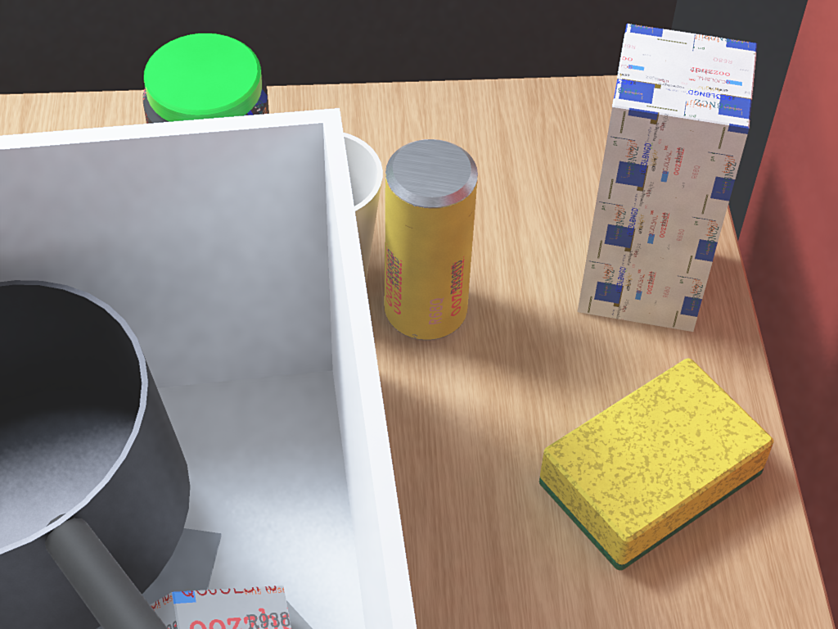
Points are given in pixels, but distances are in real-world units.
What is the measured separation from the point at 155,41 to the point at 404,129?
0.831 feet

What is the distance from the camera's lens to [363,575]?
80.6cm

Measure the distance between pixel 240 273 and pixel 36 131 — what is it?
287 millimetres

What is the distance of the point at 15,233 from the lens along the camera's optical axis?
81.3 cm

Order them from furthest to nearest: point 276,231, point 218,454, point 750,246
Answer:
point 750,246, point 218,454, point 276,231

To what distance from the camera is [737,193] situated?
219.0 centimetres

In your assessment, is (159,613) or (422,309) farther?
(422,309)

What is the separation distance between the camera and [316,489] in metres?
0.899

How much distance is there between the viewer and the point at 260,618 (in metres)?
0.783

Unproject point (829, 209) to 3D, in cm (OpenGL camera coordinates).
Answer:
(28.4, 7.3, -106.2)

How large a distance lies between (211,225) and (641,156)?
24.3cm

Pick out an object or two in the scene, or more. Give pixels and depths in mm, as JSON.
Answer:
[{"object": "box", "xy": [667, 174], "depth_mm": 872}]

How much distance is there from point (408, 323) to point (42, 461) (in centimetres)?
24.0

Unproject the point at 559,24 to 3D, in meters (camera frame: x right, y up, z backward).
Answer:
(0.112, 0.232, -1.228)

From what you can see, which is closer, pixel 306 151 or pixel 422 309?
pixel 306 151

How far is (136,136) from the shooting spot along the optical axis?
770 mm

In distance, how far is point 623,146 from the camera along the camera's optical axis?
0.861 meters

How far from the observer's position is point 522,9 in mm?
1213
